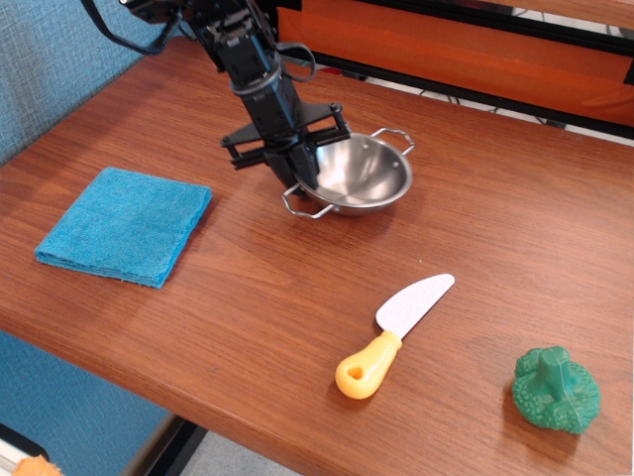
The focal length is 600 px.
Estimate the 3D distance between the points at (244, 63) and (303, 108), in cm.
6.8
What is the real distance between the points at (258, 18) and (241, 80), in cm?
4.7
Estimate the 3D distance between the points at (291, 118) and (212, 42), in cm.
7.8
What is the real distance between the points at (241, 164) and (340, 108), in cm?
9.7
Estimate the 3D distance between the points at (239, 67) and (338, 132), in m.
0.092
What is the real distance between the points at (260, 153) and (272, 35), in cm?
9.4
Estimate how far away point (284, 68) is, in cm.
46.4
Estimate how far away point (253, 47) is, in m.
0.412
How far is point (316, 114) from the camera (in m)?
0.458
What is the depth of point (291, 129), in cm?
45.8
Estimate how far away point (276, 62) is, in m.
0.439
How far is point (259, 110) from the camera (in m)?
0.447
